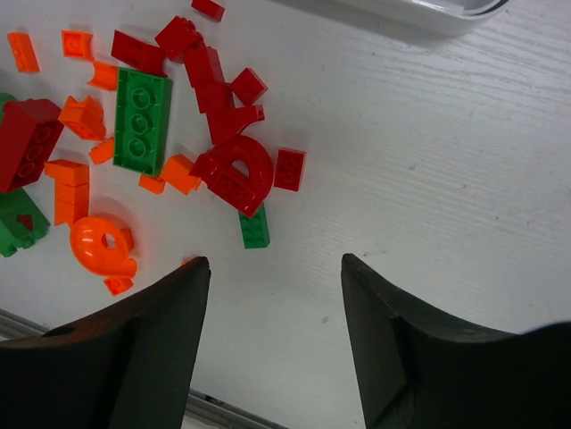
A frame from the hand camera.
**Measure how far the small orange brick at 152,183 is from the gripper's fingertips.**
136 millimetres

**gripper pushed 30 millimetres where it points... still short of the small green brick at 254,228?**
yes

**Is the small green brick at 254,228 located at the right of the gripper, in this picture?**
no

**What's the sideways correction so the jaws line up with the small orange lego at 76,42?**
128 millimetres to the left

